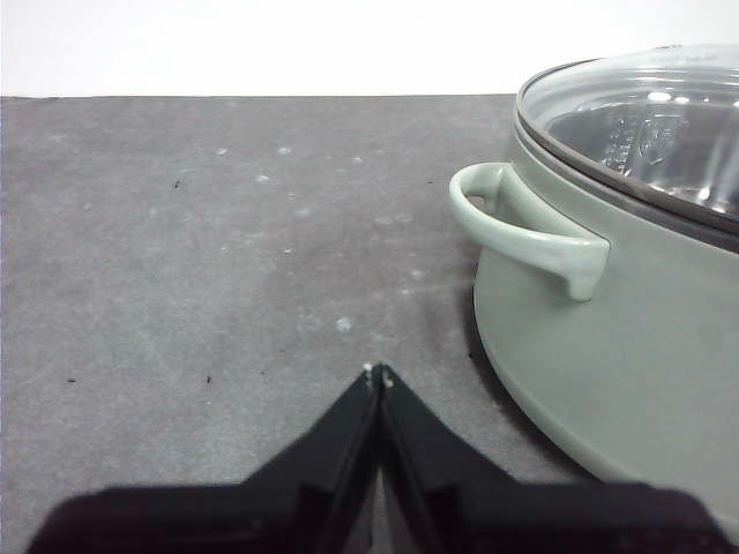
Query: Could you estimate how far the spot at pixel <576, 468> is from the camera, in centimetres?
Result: 23.9
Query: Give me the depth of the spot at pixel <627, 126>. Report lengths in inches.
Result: 11.9
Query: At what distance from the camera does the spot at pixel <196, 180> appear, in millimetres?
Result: 487
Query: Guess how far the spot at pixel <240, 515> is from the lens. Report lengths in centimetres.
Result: 5.3
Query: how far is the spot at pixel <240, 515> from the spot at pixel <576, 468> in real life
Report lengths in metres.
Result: 0.222
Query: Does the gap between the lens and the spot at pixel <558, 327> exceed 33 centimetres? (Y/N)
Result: N.
